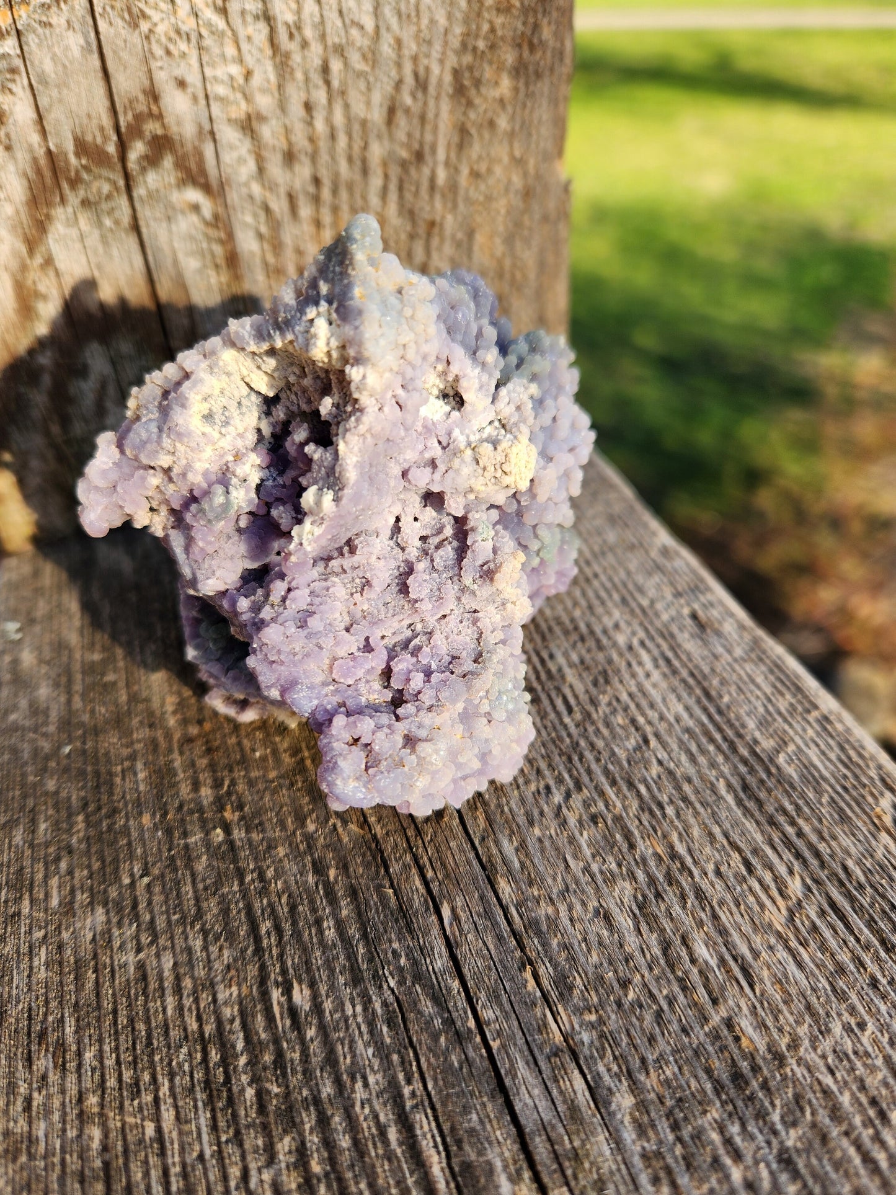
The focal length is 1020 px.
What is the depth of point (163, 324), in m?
0.19
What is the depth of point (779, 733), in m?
0.17
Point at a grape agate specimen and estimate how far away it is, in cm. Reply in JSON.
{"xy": [359, 516], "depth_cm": 14.5}
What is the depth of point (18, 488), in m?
0.20
